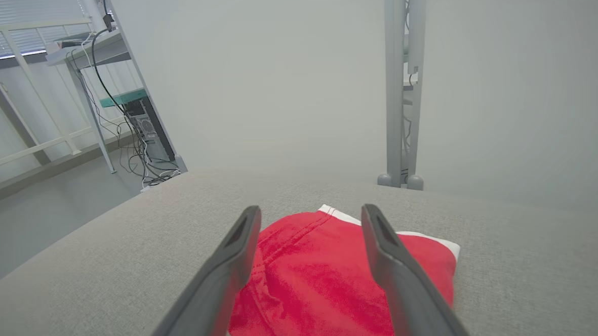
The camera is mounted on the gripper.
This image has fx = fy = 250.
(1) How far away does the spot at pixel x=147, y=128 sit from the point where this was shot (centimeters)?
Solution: Close to 149.8 cm.
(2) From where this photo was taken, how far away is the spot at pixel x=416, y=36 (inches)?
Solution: Its depth is about 20.2 in.
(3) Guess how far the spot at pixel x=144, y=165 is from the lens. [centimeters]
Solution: About 164.5 cm from the camera.
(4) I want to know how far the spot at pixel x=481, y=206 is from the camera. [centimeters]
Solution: 31.3 cm from the camera.
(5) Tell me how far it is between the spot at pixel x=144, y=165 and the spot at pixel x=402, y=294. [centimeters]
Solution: Just about 188.7 cm.
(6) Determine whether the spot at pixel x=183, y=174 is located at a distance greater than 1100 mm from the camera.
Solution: no
